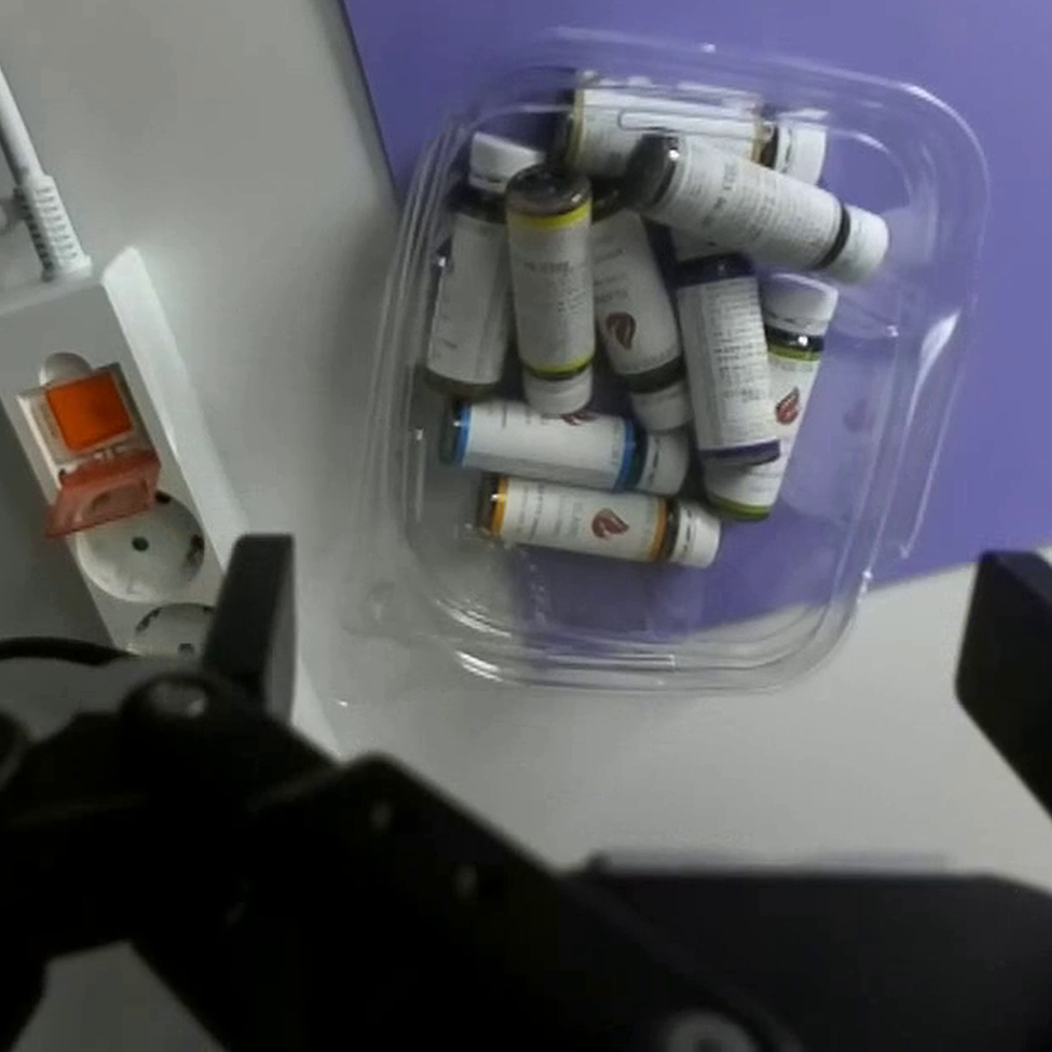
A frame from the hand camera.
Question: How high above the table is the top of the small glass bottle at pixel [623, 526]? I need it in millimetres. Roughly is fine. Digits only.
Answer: 26

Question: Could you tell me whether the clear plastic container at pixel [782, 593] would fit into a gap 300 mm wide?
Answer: Yep

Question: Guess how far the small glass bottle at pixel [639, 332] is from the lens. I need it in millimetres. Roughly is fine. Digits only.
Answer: 381

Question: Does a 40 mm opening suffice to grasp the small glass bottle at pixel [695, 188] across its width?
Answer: Yep

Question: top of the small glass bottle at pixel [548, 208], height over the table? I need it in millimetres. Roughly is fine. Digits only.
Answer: 51

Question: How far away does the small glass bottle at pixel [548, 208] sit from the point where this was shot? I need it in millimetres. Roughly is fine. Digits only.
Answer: 343

